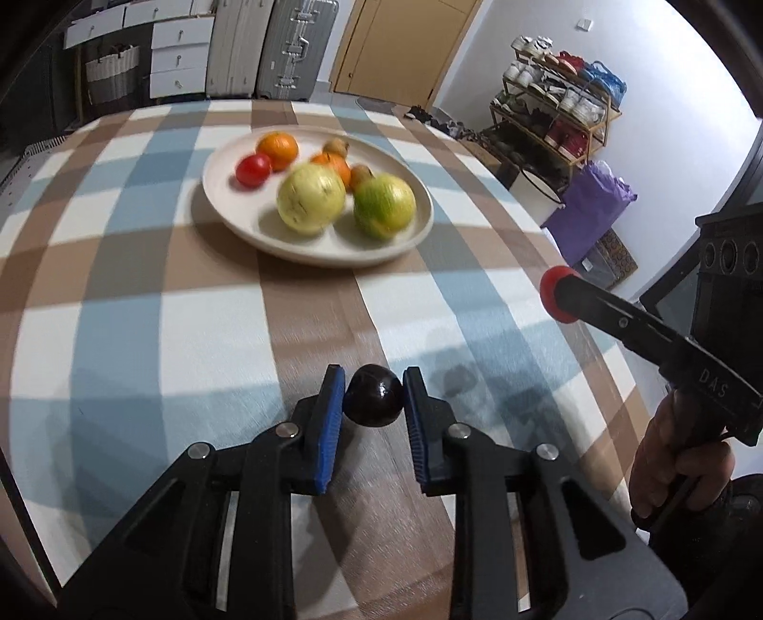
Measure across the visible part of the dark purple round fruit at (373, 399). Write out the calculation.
True size ≈ 2.8 cm
Endpoints: (362, 426), (388, 368)
Size in pixels = √((388 − 362)² + (426 − 368)²) = 64 px
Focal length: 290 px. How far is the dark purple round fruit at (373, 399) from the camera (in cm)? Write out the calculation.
Distance = focal length × true size ÷ size in pixels = 290 × 2.8 ÷ 64 = 12.7 cm
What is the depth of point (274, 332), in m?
0.181
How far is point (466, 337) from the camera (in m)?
0.232
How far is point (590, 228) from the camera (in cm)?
121.2
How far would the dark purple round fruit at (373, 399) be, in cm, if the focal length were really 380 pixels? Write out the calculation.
Distance = focal length × true size ÷ size in pixels = 380 × 2.8 ÷ 64 = 16.6 cm
